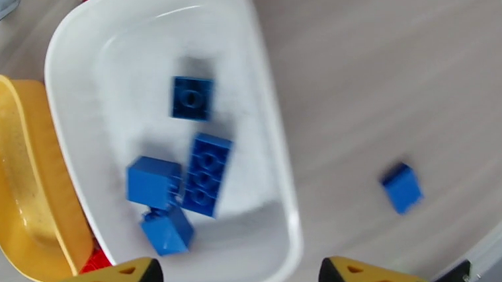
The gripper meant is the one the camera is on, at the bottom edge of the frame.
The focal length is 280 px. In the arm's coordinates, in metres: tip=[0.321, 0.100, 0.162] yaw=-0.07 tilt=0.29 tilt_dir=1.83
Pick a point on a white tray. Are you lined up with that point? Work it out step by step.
White tray: at (182, 18)
Where the gripper would land: (265, 159)
Gap right in the image: about -0.066 m
Gap up in the image: about 0.118 m
Image right, in the arm's axes = (cos(yaw), sin(yaw)) = (cos(-0.07), sin(-0.07)) = (0.998, -0.070)
Image up, in the arm's axes = (-sin(yaw), cos(yaw)) = (0.070, 0.998)
Move = gap right * image right + gap up * image up = -0.066 * (0.998, -0.070) + 0.118 * (0.070, 0.998) = (-0.058, 0.122) m
Goal = tip + move = (0.321, 0.100) + (-0.058, 0.122) = (0.263, 0.222) m
Distance to move = sqrt((-0.058)^2 + 0.122^2) = 0.135 m
Lined up (within 0.02 m)? 0.135 >= 0.02, so no
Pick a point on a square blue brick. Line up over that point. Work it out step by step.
Square blue brick: at (400, 181)
Where the gripper would land: (265, 159)
Gap right in the image: about 0.123 m
Gap up in the image: about -0.019 m
Image right, in the arm's axes = (cos(yaw), sin(yaw)) = (cos(-0.07), sin(-0.07)) = (0.998, -0.070)
Image up, in the arm's axes = (-sin(yaw), cos(yaw)) = (0.070, 0.998)
Move = gap right * image right + gap up * image up = 0.123 * (0.998, -0.070) + (-0.019) * (0.070, 0.998) = (0.121, -0.028) m
Goal = tip + move = (0.321, 0.100) + (0.121, -0.028) = (0.442, 0.072) m
Distance to move = sqrt(0.121^2 + (-0.028)^2) = 0.124 m
Lined up before moving (within 0.02 m)? 0.124 >= 0.02, so no
